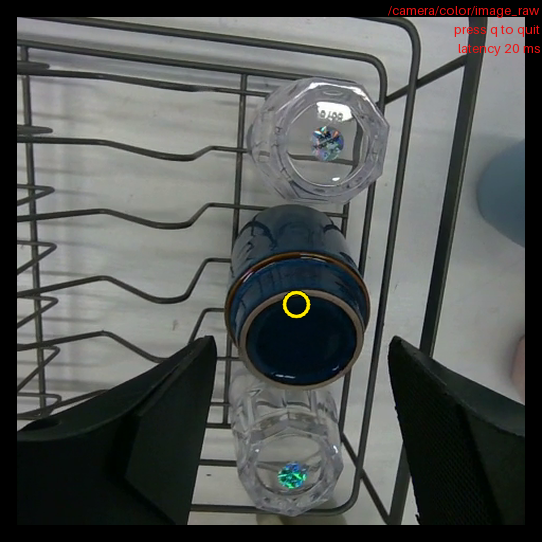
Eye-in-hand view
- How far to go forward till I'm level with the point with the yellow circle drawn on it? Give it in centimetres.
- 1.1 centimeters
